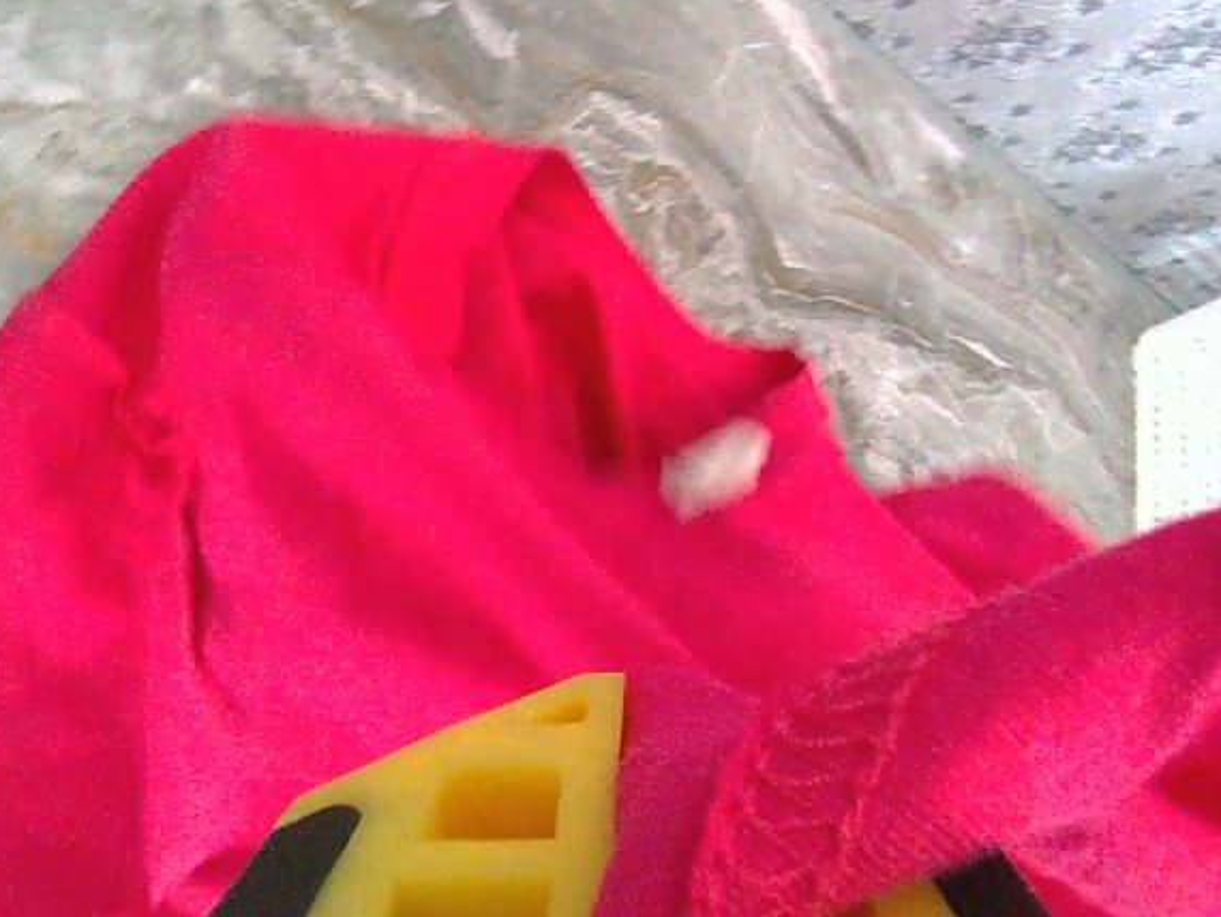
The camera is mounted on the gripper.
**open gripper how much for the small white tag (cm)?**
2.5

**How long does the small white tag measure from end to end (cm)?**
4.3

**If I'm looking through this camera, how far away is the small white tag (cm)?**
29.4

